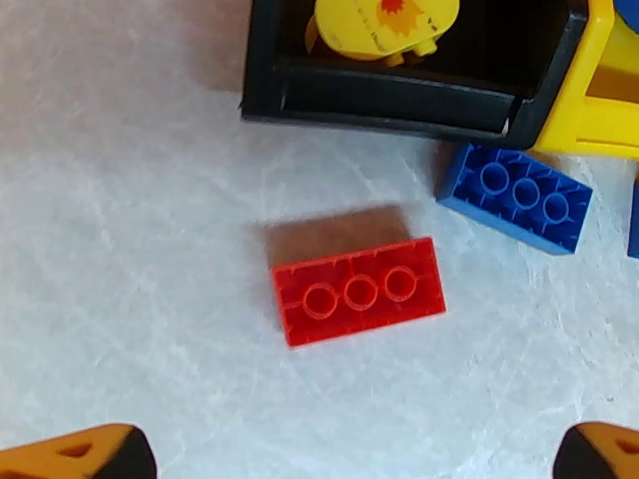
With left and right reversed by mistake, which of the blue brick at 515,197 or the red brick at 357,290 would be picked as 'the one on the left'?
the blue brick
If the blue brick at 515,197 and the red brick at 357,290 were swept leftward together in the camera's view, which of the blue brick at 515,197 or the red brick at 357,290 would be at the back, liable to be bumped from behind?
the blue brick
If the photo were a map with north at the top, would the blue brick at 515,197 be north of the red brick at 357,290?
yes
